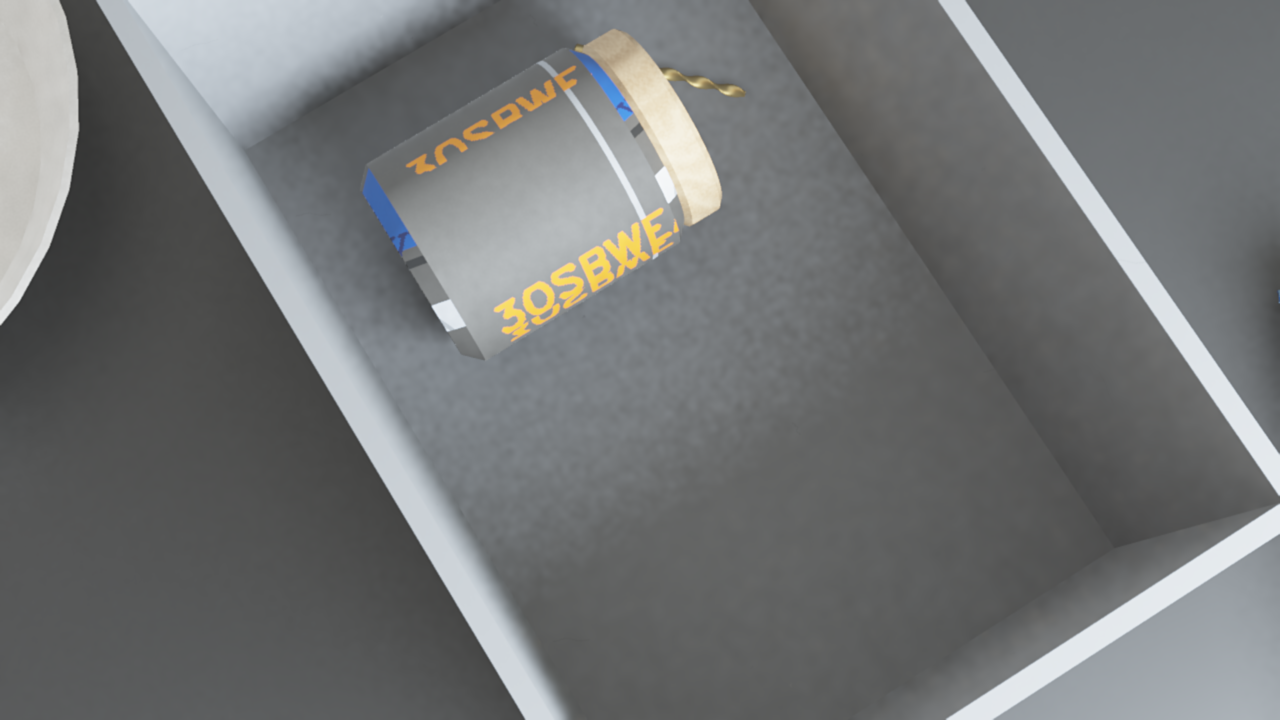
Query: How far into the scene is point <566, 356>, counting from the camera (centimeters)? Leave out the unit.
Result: 62.8
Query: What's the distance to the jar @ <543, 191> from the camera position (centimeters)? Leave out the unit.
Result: 56.0
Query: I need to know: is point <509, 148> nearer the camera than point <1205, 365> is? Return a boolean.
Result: False
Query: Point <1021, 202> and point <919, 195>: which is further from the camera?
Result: point <919, 195>
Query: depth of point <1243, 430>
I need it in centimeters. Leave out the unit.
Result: 45.4
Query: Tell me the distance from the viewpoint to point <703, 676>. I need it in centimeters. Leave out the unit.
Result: 60.8
